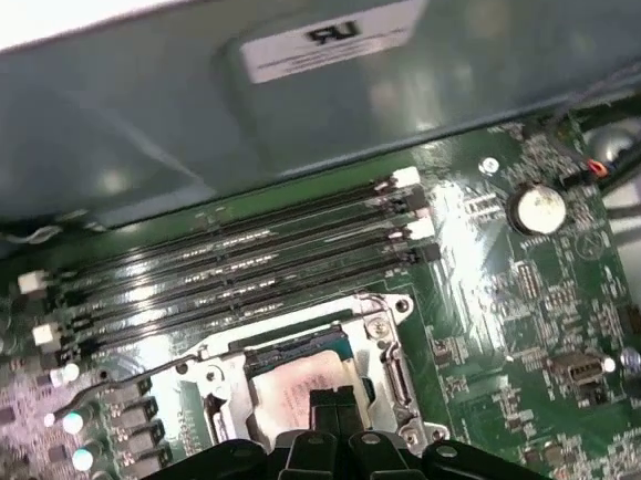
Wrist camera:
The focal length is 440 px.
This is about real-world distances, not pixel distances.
Prompt: dist pixel column 154, row 63 to pixel column 595, row 282?
Response: 7.6 in

Prompt: pixel column 306, row 235 further from lens than pixel column 154, row 63
(Y/N)
Response: Y

Prompt: what depth is pixel column 601, row 411 at
Response: 7.4 in

Prompt: How far does the camera sit from pixel column 370, row 25?
Response: 2.9 in

Prompt: What's the depth to pixel column 10, row 209?
Response: 5.0 in

Prompt: Looking at this photo, what's the depth of pixel column 595, row 282?
Response: 7.4 in

